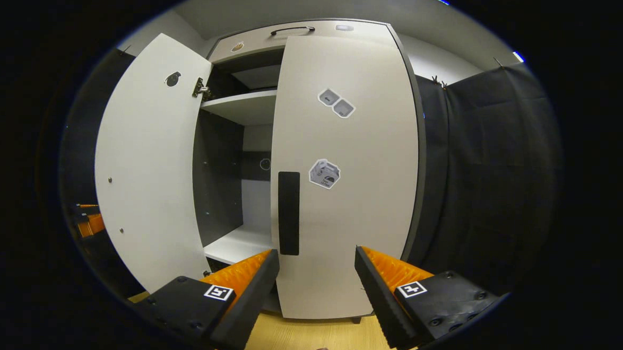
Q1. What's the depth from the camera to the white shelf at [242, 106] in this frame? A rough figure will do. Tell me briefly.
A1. Approximately 38cm.

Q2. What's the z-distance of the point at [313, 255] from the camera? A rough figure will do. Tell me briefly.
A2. Depth: 26cm.

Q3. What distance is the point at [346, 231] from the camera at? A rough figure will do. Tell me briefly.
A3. It's 26cm away.

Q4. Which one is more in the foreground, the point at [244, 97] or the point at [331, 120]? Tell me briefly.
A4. That's the point at [331, 120].

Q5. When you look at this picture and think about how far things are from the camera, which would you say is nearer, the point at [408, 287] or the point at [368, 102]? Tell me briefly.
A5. Closer: the point at [408, 287]

